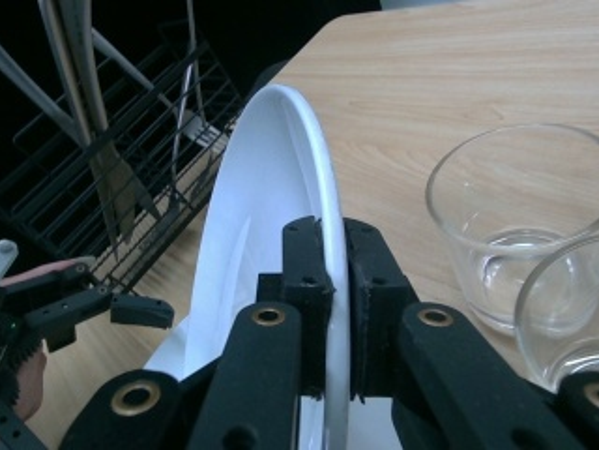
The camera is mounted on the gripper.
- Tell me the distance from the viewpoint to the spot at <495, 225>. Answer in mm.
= 227
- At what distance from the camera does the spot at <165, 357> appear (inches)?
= 11.0
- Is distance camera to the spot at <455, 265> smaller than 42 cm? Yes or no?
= Yes
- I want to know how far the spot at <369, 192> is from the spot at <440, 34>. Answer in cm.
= 22.7
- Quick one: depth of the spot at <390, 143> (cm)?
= 35.6
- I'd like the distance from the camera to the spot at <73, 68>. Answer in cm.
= 25.4
